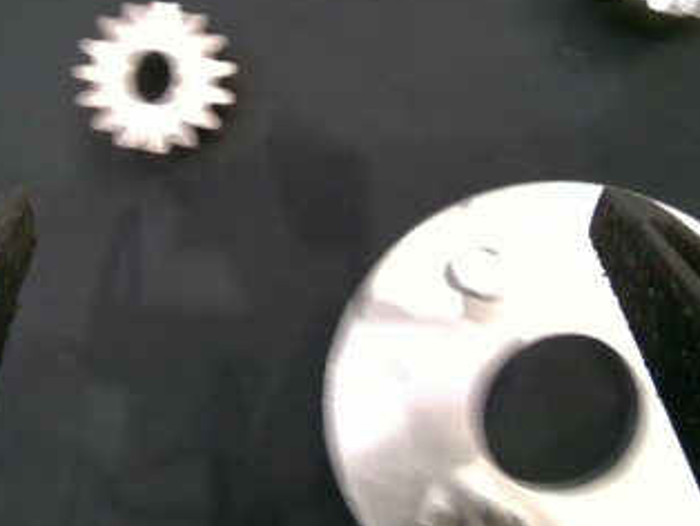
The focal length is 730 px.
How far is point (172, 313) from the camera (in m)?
0.233
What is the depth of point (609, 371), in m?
0.220
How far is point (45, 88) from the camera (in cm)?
23.2
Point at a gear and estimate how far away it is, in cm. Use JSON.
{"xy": [154, 72], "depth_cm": 22.6}
